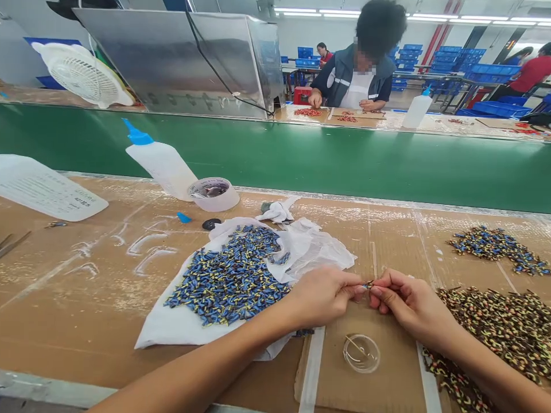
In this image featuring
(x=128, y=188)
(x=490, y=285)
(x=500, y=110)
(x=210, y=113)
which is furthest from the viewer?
(x=500, y=110)

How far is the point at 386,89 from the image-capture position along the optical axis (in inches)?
41.33

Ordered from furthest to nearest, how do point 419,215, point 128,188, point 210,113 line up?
point 210,113
point 128,188
point 419,215

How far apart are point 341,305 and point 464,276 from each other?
23.4 cm

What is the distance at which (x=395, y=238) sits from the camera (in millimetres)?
313

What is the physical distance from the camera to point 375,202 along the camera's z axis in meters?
0.401

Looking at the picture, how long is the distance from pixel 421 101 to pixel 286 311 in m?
1.075

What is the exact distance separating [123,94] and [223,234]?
1.636 m

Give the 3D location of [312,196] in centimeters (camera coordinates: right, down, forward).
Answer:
(9.4, -3.4, 45.8)

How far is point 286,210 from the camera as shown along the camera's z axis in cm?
39.2

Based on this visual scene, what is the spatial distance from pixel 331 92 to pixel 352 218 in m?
1.384

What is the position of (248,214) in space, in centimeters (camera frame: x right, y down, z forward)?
(-5.5, 2.4, 43.8)

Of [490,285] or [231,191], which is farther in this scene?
[231,191]

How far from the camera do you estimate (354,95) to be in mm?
1125

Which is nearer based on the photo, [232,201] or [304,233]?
[304,233]

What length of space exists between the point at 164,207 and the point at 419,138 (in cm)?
104.7

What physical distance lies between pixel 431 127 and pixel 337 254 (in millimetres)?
1035

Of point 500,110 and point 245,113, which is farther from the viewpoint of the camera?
point 500,110

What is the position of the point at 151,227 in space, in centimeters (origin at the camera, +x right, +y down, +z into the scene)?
(-25.4, 5.9, 47.0)

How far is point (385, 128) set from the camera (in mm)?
798

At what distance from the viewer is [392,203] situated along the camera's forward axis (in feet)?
1.275

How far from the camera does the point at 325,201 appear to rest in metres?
0.429

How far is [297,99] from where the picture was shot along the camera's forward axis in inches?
153.75
